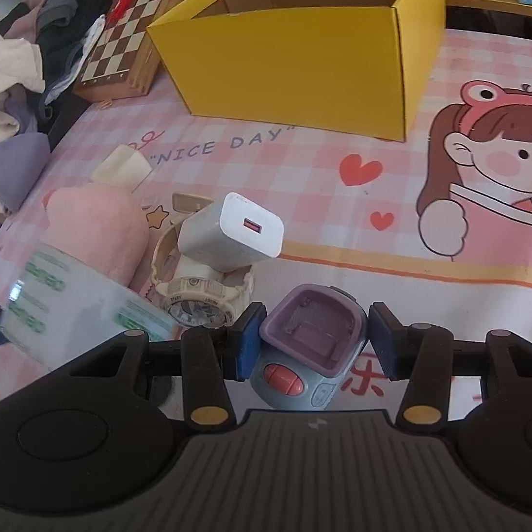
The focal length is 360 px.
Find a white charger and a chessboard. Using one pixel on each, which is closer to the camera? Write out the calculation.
White charger: at (234, 233), depth ≈ 18.9 cm
Chessboard: at (121, 66), depth ≈ 40.8 cm
Depths: 18.9 < 40.8
Closer to the camera: white charger
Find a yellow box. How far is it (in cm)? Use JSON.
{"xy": [326, 40], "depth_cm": 23.1}
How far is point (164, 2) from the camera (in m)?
0.42
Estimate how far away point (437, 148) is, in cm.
27.8
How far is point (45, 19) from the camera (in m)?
0.42
